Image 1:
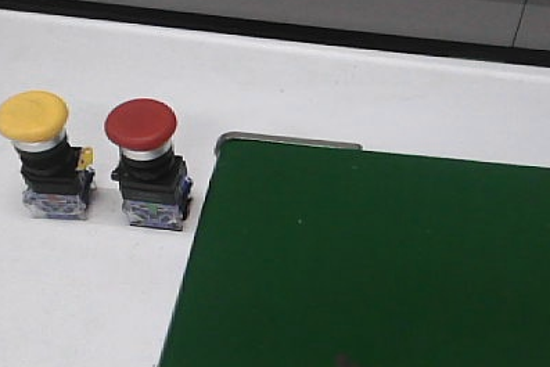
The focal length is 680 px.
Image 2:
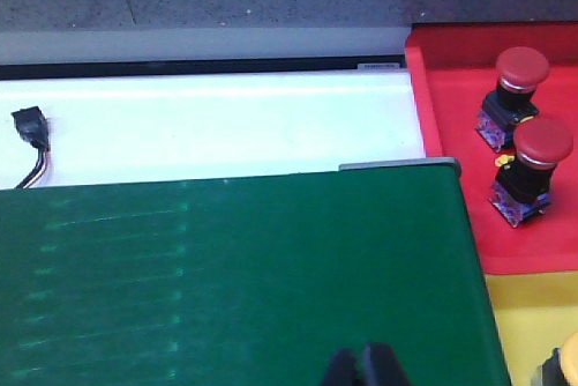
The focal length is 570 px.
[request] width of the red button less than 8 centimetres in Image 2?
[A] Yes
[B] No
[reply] [A]
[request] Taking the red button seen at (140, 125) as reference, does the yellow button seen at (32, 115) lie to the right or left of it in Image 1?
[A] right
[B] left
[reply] [B]
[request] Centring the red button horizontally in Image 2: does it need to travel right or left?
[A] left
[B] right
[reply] [A]
